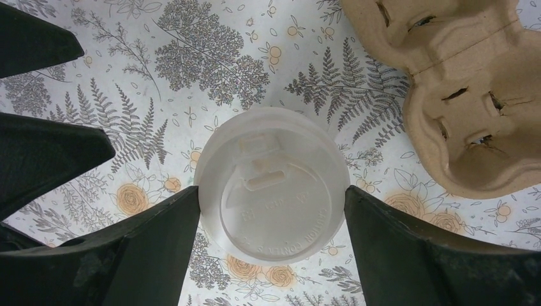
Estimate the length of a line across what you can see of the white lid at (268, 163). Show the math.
Actual span ≈ 9.1 cm
Opposite edges: (260, 108), (285, 263)
Span in the image = sqrt((285 - 260)^2 + (263 - 108)^2) = 157 px
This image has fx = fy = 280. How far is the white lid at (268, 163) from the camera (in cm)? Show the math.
Depth = focal length * actual span / span in the image = 280 * 9.1 / 157 = 16.2 cm
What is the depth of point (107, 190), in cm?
31.9
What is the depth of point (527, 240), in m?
0.251
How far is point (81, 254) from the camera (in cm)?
6.2
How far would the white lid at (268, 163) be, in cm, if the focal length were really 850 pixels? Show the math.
Depth = focal length * actual span / span in the image = 850 * 9.1 / 157 = 49.3 cm
